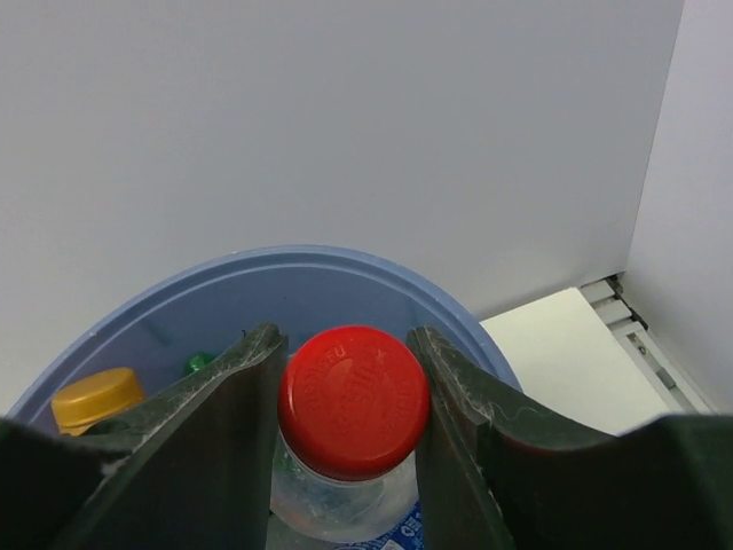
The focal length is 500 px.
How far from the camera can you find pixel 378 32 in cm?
29.4

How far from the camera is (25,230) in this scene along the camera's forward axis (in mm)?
323

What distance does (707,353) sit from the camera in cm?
44.8

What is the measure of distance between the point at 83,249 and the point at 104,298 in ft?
0.167

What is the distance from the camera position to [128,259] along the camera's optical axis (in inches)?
14.17

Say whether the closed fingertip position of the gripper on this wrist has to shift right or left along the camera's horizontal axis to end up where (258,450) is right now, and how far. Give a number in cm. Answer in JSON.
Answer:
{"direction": "left", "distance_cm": 1.8}

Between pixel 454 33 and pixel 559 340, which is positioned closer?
pixel 454 33

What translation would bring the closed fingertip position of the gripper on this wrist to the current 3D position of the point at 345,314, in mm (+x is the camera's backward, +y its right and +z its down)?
(-125, -6, 4)

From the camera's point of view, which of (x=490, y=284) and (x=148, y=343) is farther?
(x=490, y=284)

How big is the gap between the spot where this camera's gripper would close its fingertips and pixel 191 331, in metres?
0.161

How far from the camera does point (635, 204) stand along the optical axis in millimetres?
469

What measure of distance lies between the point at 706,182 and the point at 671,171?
37 mm

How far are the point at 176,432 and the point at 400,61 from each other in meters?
0.291

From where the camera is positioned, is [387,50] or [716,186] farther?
[716,186]

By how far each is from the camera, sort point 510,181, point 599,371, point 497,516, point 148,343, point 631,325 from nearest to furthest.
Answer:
point 497,516, point 148,343, point 510,181, point 599,371, point 631,325

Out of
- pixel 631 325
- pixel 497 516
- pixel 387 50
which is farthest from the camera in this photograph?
pixel 631 325

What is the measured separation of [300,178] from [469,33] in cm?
14.4

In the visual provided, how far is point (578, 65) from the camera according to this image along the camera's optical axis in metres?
0.347

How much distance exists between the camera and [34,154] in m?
0.289

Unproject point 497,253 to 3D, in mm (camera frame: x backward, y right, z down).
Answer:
(-465, 122, -20)

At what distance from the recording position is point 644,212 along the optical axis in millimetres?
468

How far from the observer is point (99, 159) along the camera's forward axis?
0.991 feet

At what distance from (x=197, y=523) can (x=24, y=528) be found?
0.035 meters

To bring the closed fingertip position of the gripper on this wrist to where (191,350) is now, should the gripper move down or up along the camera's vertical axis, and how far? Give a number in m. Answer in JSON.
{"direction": "down", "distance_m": 0.025}

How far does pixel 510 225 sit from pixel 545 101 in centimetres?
11.6

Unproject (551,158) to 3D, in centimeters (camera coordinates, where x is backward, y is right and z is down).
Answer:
(-40.1, 14.8, -9.3)

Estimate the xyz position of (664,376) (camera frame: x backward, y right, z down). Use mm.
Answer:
(-465, 277, 94)
